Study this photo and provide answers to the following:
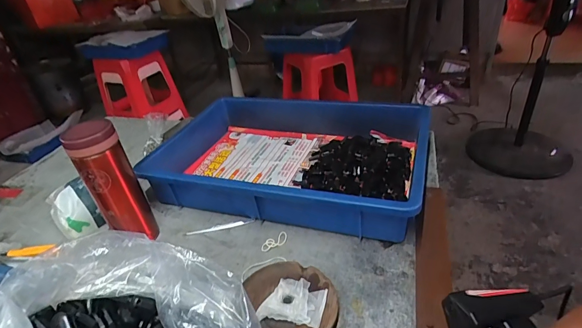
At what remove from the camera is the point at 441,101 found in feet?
7.46

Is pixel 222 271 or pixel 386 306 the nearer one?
pixel 222 271

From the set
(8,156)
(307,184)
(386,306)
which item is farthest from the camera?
(8,156)

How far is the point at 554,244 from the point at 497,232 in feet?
0.55

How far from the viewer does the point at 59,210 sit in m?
0.51

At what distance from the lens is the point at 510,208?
1.40m

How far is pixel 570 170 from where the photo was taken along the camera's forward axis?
1.51m

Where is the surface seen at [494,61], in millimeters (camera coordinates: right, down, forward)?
(1338, -675, 2301)

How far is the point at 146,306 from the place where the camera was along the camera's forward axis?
309 mm

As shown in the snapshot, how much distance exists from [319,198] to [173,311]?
0.21m

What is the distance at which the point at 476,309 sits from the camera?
0.868 ft

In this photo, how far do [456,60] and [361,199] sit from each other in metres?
2.17

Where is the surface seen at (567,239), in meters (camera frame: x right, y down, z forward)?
(0.969, 0.263, 1.225)

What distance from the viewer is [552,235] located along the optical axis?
4.060 ft

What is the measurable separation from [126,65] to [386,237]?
197.3 cm

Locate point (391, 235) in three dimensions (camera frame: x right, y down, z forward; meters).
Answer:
(0.131, 0.093, 0.456)

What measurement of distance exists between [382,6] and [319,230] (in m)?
1.98

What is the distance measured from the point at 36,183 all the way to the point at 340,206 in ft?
2.01

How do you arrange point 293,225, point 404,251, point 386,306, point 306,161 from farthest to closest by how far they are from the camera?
point 306,161, point 293,225, point 404,251, point 386,306

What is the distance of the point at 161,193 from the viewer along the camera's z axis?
1.899 ft

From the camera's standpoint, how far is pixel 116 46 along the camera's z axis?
1.89m

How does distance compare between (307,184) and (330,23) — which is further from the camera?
(330,23)

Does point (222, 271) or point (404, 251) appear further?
point (404, 251)
